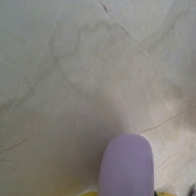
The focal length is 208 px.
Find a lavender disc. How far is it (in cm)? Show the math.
Position in the image: (126, 172)
Edges: (98, 192), (154, 192)
Apparent span = 154 - 98 = 56 px
Physical span ~ 1.9 cm
Depth = focal length * physical span / apparent span = 208 * 1.9 / 56 = 7.1 cm
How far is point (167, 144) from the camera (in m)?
0.14
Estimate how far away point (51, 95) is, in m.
0.08
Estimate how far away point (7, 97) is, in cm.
6.6
